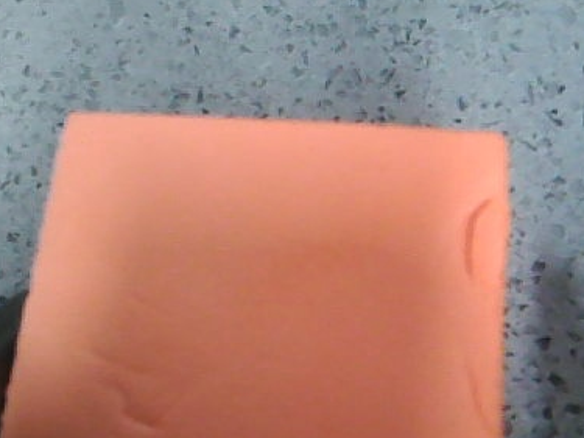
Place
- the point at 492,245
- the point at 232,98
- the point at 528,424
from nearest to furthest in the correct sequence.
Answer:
the point at 492,245, the point at 528,424, the point at 232,98

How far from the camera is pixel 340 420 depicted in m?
0.09

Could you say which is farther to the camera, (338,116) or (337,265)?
(338,116)

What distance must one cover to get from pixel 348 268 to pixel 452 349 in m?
0.02

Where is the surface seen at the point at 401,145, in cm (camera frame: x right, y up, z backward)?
(1.4, 0.9, -9.7)

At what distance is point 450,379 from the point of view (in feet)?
0.30

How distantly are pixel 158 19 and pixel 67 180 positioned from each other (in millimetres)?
82

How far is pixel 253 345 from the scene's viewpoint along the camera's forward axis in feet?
0.31

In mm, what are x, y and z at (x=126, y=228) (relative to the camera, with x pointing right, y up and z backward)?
(-22, -1, -102)

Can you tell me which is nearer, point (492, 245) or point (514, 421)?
point (492, 245)

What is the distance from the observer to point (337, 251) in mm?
96

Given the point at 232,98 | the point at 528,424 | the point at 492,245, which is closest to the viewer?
the point at 492,245

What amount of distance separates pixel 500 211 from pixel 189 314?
0.04m

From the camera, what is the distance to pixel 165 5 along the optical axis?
0.18 m

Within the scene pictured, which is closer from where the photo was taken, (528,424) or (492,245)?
(492,245)

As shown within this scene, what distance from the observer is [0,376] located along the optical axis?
3.70 inches

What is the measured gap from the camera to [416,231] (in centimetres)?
9.5

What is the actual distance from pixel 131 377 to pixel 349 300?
2.9 centimetres

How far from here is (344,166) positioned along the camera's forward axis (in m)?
0.10

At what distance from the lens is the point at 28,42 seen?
0.18 meters

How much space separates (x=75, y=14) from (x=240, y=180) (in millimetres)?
102

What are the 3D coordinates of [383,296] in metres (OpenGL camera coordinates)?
(0.011, -0.009, -0.094)

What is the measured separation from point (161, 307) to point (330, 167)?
0.03 m
